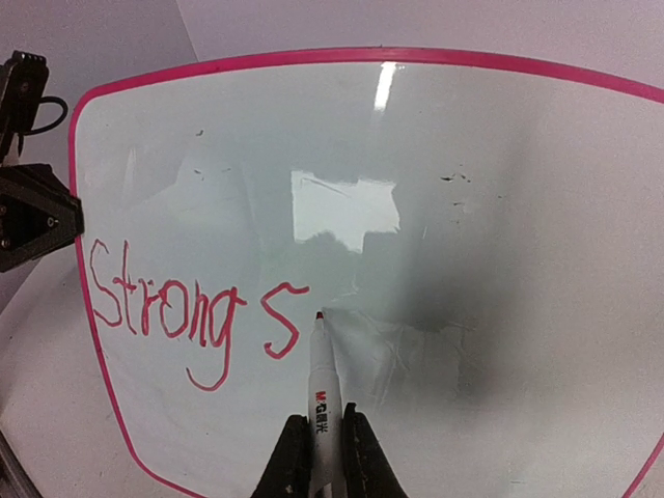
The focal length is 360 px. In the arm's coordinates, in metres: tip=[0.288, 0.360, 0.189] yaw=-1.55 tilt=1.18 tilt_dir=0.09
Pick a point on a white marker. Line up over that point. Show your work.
White marker: at (320, 385)
Going straight down, the gripper lands at: (332, 426)
Error right in the image: about -0.002 m
Error up in the image: about 0.010 m
Image right, in the arm's axes = (cos(yaw), sin(yaw)) = (cos(-1.55), sin(-1.55)) = (0.021, -1.000)
Image up, in the arm's axes = (-sin(yaw), cos(yaw)) = (1.000, 0.021)
Move = error right * image right + error up * image up = -0.002 * (0.021, -1.000) + 0.010 * (1.000, 0.021) = (0.010, 0.002) m
Goal = tip + move = (0.288, 0.360) + (0.010, 0.002) = (0.298, 0.362) m
Length of the move = sqrt(0.010^2 + 0.002^2) = 0.010 m
Lined up to begin with (within 0.02 m)? 0.010 < 0.02, so yes
